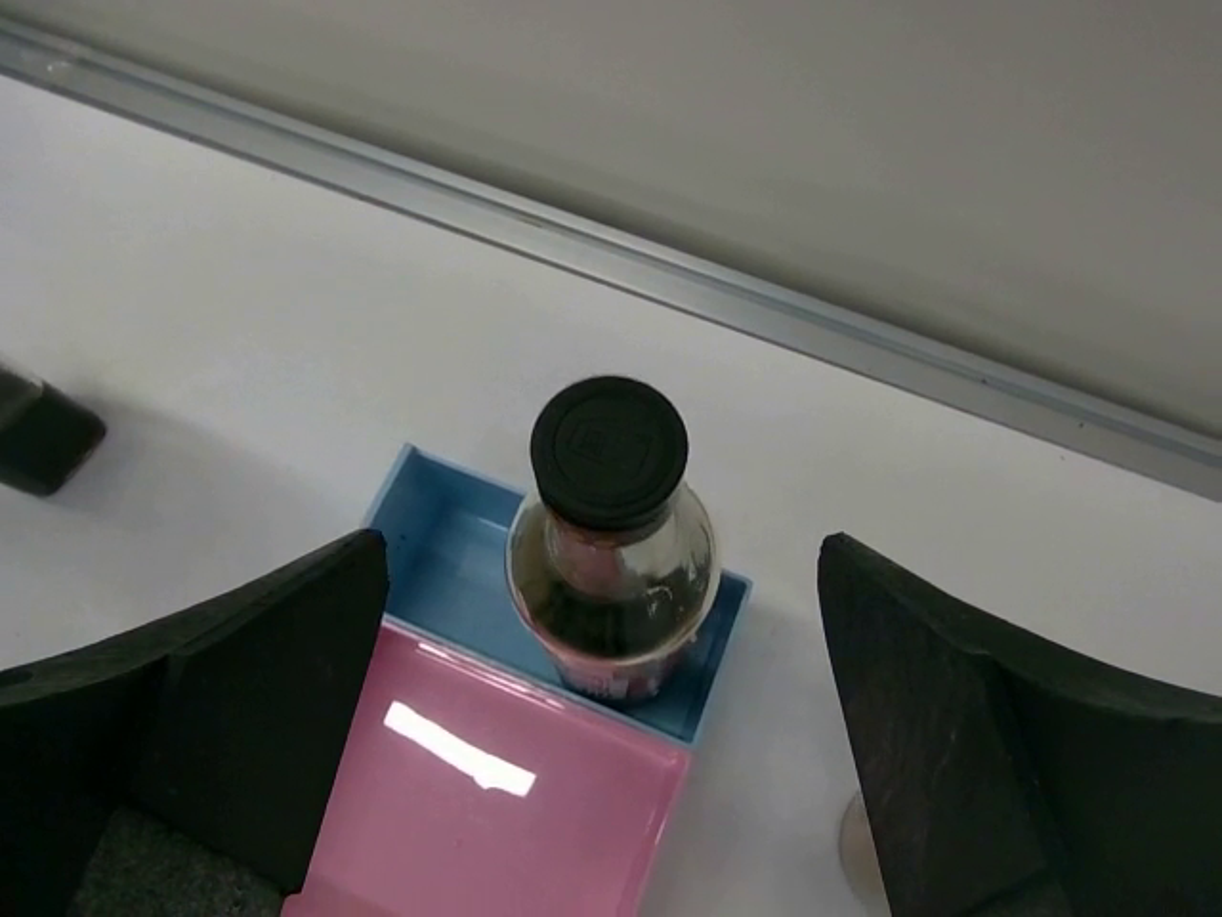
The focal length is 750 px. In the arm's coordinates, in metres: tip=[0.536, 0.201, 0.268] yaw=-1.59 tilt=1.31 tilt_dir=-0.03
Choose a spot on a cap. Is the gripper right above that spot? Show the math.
Cap: at (608, 440)
Spot straight below the gripper: (598, 553)
Offset right in the picture ≈ 0.002 m
Offset up in the picture ≈ 0.019 m
Picture right, in the arm's axes = (cos(yaw), sin(yaw)) = (cos(-1.59), sin(-1.59)) = (-0.019, -1.000)
Picture up, in the arm's axes = (-sin(yaw), cos(yaw)) = (1.000, -0.019)
Move = offset right × picture right + offset up × picture up = 0.002 × (-0.019, -1.000) + 0.019 × (1.000, -0.019) = (0.019, -0.002) m
Target = tip + move = (0.536, 0.201) + (0.019, -0.002) = (0.555, 0.199) m
Distance to move = √(0.019² + (-0.002)²) = 0.019 m
Lined up (within 0.02 m)? 0.019 < 0.02, so yes
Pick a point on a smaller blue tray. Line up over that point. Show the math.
Smaller blue tray: at (443, 516)
Spot straight below the gripper: (598, 553)
Offset right in the picture ≈ -0.090 m
Offset up in the picture ≈ 0.089 m
Picture right, in the arm's axes = (cos(yaw), sin(yaw)) = (cos(-1.59), sin(-1.59)) = (-0.019, -1.000)
Picture up, in the arm's axes = (-sin(yaw), cos(yaw)) = (1.000, -0.019)
Move = offset right × picture right + offset up × picture up = -0.090 × (-0.019, -1.000) + 0.089 × (1.000, -0.019) = (0.091, 0.088) m
Target = tip + move = (0.536, 0.201) + (0.091, 0.088) = (0.627, 0.289) m
Distance to move = √(0.091² + 0.088²) = 0.127 m
Lined up already (within 0.02 m)? 0.127 ≥ 0.02, so no
